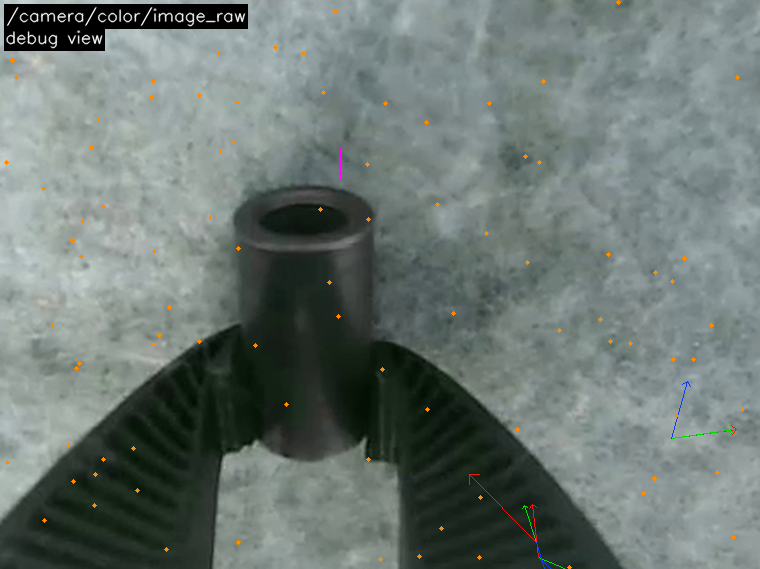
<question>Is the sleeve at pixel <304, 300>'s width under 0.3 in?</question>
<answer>No.</answer>
